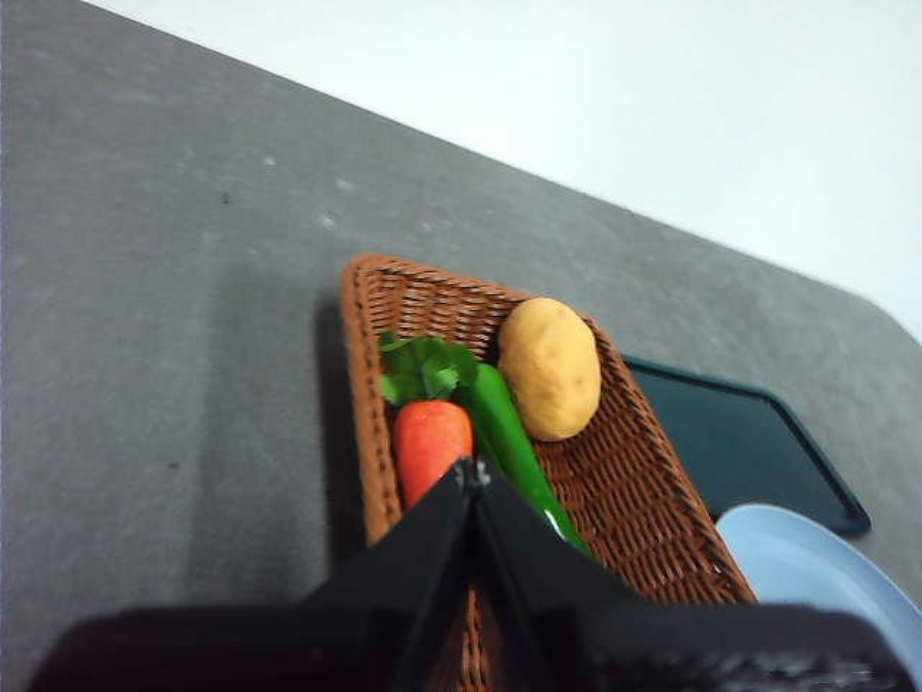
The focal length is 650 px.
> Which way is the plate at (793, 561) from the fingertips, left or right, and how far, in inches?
8.8 inches to the right
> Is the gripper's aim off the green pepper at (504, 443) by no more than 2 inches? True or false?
false
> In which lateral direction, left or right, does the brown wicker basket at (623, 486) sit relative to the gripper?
right
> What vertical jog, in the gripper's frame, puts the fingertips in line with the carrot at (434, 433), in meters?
0.083 meters down
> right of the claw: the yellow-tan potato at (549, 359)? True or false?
true
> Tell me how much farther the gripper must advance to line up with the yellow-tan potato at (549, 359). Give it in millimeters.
260 millimeters
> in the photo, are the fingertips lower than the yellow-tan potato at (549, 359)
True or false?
true
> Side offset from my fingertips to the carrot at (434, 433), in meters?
0.020 meters to the left
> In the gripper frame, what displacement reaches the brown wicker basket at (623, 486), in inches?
3.5 inches to the right, 5.6 inches down, 9.0 inches forward
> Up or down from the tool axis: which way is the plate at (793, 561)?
down
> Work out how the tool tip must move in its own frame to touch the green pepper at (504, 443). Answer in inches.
0.7 inches to the right, 4.2 inches down, 8.5 inches forward
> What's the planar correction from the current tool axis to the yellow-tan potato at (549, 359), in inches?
1.8 inches to the right, 2.9 inches down
